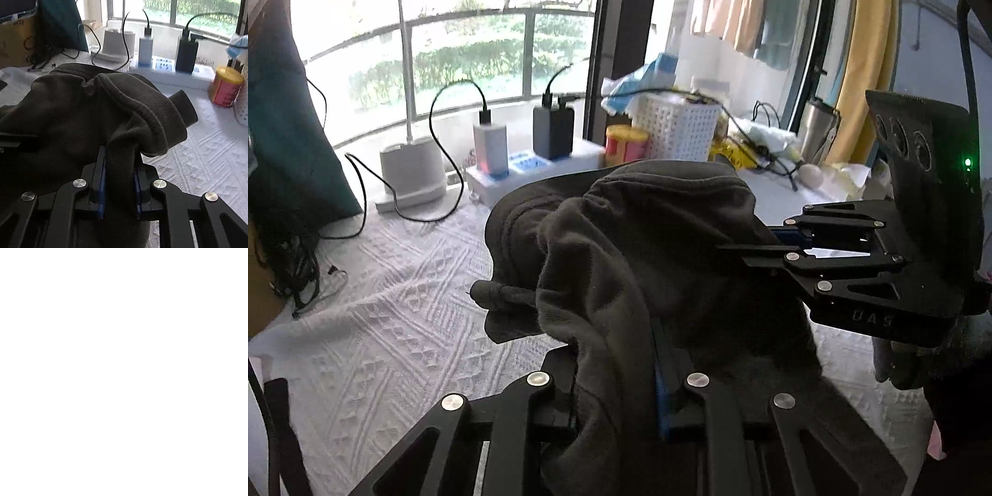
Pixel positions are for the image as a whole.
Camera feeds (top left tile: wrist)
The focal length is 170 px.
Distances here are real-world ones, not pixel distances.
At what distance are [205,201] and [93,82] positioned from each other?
124 millimetres

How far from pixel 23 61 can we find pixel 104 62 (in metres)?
0.217

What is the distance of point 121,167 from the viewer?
96 mm

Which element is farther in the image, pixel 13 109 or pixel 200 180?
pixel 200 180

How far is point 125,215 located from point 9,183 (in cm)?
10.2

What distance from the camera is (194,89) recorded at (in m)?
0.314

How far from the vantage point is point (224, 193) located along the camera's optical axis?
0.165 meters

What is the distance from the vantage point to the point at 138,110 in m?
0.103

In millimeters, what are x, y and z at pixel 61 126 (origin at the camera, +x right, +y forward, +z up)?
(-55, 141, -3)

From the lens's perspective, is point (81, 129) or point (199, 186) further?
point (199, 186)

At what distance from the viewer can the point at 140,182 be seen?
0.083 meters

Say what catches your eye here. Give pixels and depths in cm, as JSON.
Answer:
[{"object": "white cloth", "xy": [228, 160], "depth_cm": 19.7}, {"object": "dark garment", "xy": [76, 119], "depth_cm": 14.3}, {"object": "yellow-lidded red tin", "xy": [225, 86], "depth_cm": 24.7}]

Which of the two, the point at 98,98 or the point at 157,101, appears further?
the point at 98,98

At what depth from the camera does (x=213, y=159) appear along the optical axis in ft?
0.661

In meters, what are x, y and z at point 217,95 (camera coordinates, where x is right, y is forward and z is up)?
(0.170, 0.268, 0.048)

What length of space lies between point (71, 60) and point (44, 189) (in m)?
0.355

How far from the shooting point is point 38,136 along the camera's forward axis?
13.3 centimetres

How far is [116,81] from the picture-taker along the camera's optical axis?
0.126m
